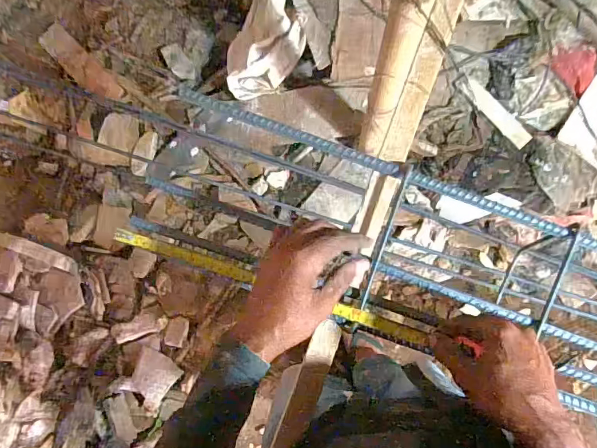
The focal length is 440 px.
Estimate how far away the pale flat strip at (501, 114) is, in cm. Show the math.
Edge pixels: (467, 80), (530, 141)
Physical span ≈ 25.5 cm
Span in pixels = √((530 − 467)² + (141 − 80)²) = 88 px
Distance = focal length × physical span ÷ span in pixels = 440 × 25.5 ÷ 88 = 127.5 cm
